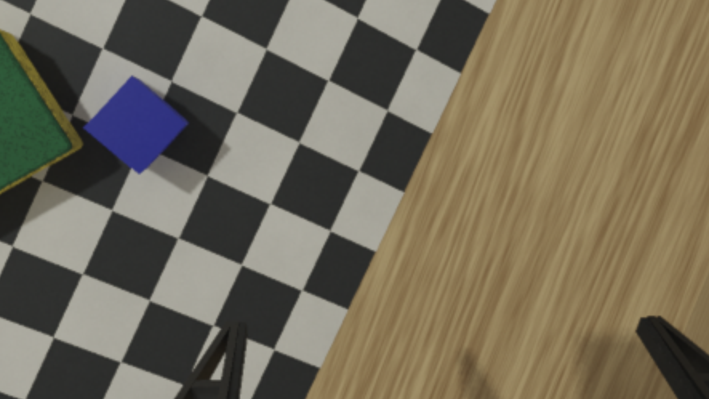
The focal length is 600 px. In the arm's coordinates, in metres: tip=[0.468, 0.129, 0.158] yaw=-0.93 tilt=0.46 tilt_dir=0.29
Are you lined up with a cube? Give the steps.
Cube: at (136, 124)
Spot straight below the gripper: (312, 205)
Offset right in the picture ≈ -0.079 m
Offset up in the picture ≈ 0.041 m
Picture right, in the arm's axes = (cos(yaw), sin(yaw)) = (cos(-0.93), sin(-0.93)) = (0.598, -0.802)
Picture up, in the arm's axes = (-sin(yaw), cos(yaw)) = (0.802, 0.598)
Move = offset right × picture right + offset up × picture up = -0.079 × (0.598, -0.802) + 0.041 × (0.802, 0.598) = (-0.014, 0.088) m
Goal = tip + move = (0.468, 0.129) + (-0.014, 0.088) = (0.454, 0.217) m
Distance to move = √((-0.014)² + 0.088²) = 0.089 m
Lined up (within 0.02 m)? 0.089 ≥ 0.02, so no
